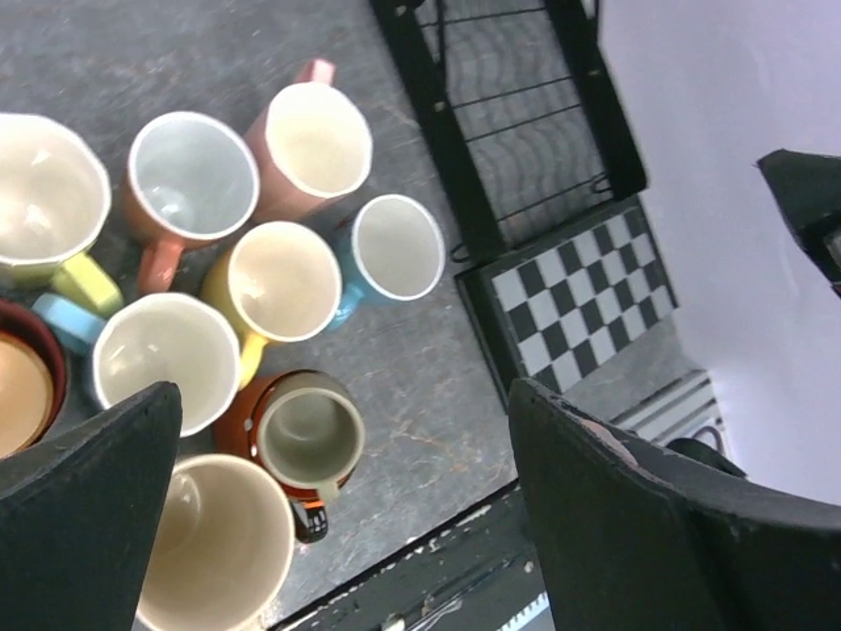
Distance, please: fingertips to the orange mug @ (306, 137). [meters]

0.306 meters

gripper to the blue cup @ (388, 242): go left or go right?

right

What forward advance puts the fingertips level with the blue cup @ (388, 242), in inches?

10.1 inches

